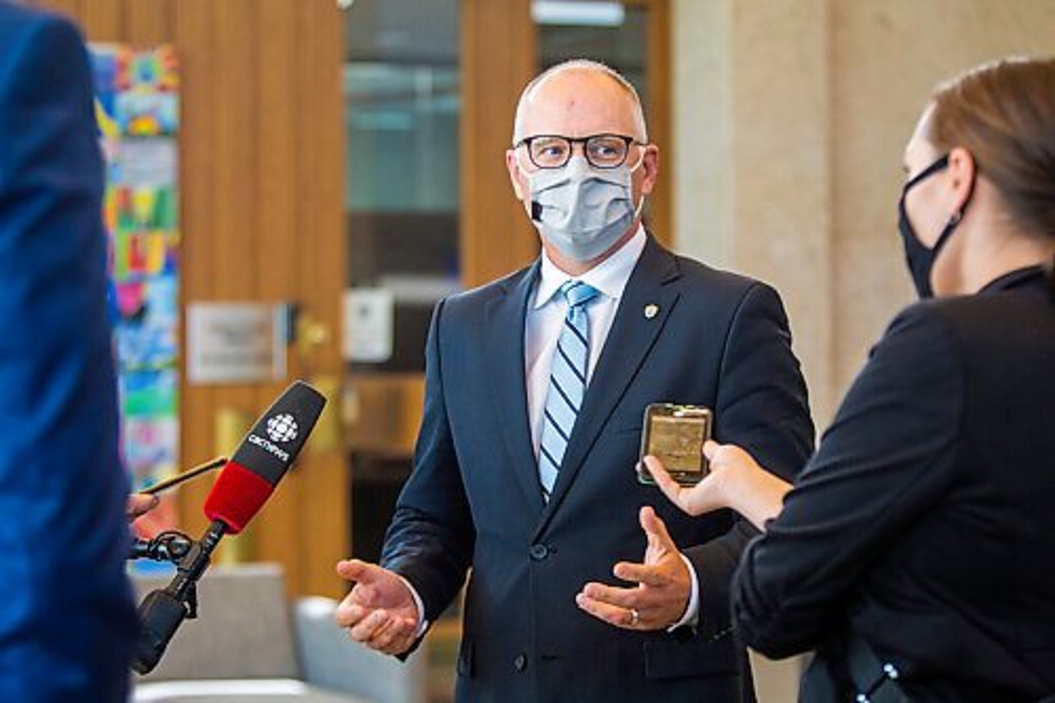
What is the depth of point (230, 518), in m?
2.359
